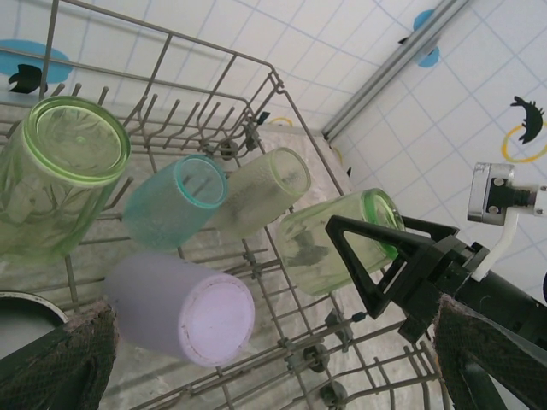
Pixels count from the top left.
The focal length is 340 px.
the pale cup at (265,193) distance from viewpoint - 351 mm
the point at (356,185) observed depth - 835 mm
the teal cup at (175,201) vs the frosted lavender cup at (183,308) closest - the frosted lavender cup
